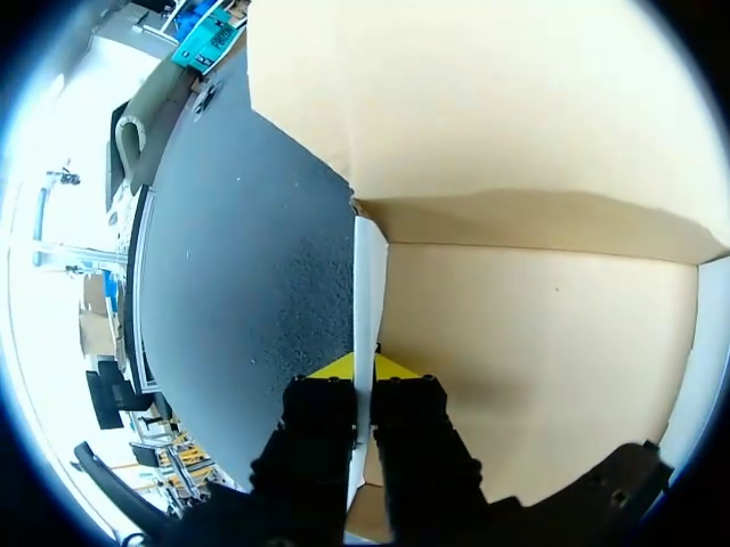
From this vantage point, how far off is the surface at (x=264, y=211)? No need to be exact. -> Roughly 15 cm from the viewpoint.
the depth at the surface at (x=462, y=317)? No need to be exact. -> The depth is 10 cm.
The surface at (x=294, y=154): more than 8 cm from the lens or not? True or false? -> True
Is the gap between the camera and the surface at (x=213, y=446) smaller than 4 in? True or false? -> False
